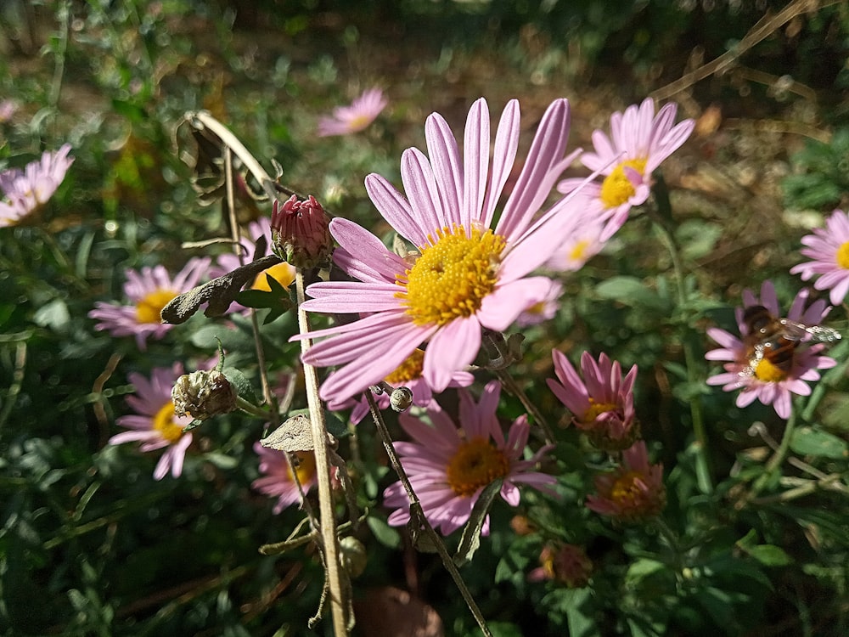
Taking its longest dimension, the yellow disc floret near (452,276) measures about 20 millimetres.
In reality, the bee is 11 millimetres wide.
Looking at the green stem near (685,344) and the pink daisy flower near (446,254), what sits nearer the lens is the pink daisy flower.
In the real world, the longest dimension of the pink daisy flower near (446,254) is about 62 millimetres.
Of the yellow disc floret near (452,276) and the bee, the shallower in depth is the yellow disc floret.
